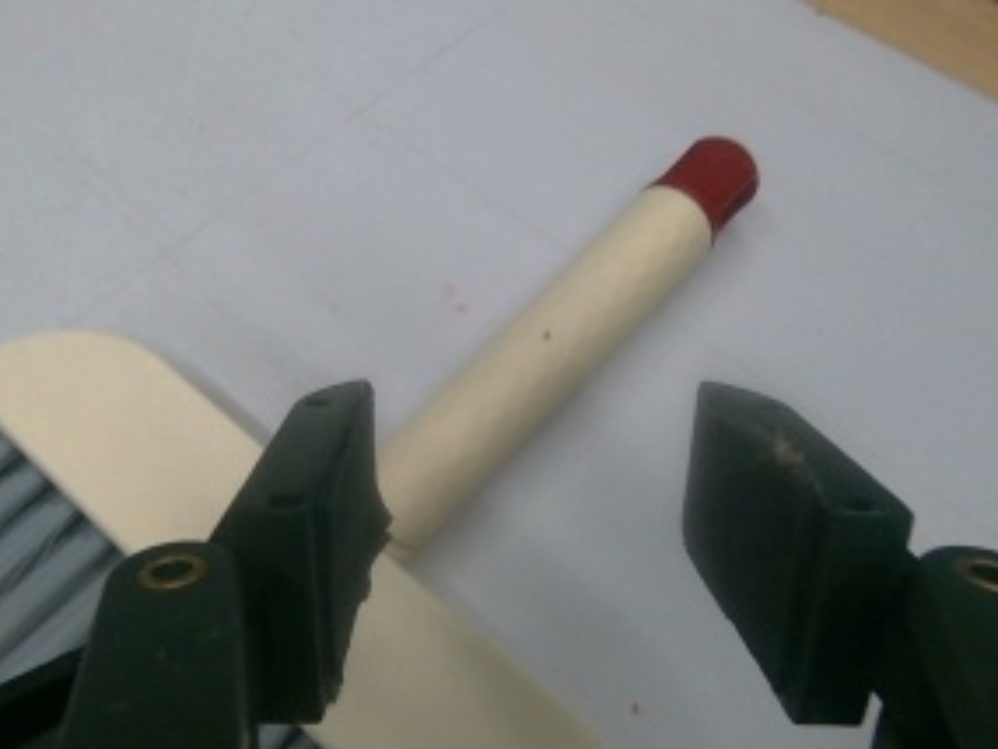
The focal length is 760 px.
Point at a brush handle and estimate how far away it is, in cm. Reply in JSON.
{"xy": [460, 439], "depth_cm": 16.0}
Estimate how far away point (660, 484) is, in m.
0.176
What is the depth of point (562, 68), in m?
0.240
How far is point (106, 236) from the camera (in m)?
0.194
